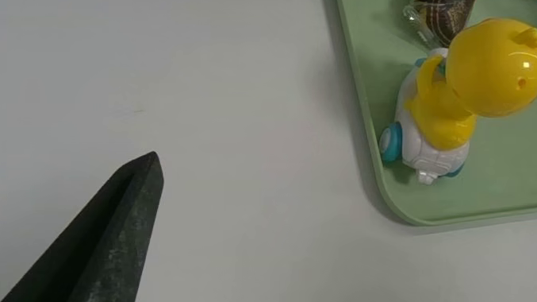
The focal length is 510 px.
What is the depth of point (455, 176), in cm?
34.9
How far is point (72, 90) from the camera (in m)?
0.30
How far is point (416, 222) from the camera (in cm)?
33.4
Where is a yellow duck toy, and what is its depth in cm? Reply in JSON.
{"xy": [489, 85], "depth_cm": 26.6}
